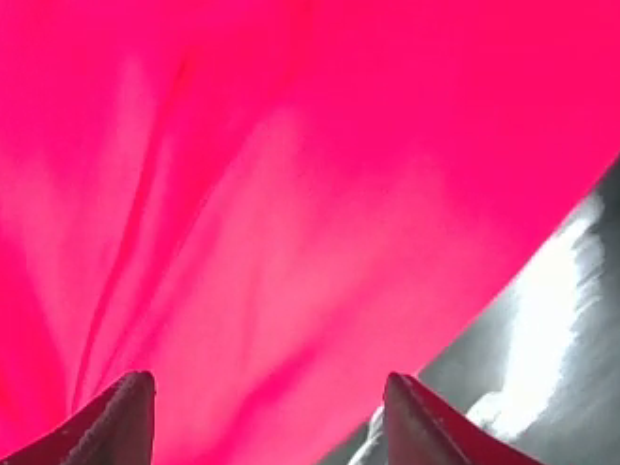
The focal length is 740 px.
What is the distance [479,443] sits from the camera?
0.10 meters

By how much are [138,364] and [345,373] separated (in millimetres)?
87

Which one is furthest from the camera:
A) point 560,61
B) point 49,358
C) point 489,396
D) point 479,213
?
point 49,358

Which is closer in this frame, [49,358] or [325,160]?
[325,160]

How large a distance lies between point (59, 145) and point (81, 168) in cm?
1.2

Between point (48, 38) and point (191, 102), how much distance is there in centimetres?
6.1

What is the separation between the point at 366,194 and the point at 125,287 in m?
0.10

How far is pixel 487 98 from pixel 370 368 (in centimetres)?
10.1

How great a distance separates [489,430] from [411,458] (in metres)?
0.16

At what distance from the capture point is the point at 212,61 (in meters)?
0.24

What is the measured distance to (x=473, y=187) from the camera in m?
0.23

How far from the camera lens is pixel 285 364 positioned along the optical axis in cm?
27.4

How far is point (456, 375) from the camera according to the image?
10.27 inches

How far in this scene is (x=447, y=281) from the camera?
0.809 feet

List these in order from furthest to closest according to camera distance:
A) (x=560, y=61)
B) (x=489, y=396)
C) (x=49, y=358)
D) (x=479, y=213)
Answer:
1. (x=49, y=358)
2. (x=489, y=396)
3. (x=479, y=213)
4. (x=560, y=61)

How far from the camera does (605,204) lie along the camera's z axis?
0.23 metres

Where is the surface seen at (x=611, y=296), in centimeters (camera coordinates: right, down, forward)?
(9.5, 2.0, 23.5)

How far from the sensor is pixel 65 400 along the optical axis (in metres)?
0.31

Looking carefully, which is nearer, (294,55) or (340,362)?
(294,55)

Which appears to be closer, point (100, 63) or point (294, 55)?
point (294, 55)

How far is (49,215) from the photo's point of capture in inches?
11.38

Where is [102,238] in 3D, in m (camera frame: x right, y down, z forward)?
(-0.080, 0.002, 0.282)

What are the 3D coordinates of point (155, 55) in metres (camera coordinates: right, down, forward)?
(-0.052, -0.059, 0.251)
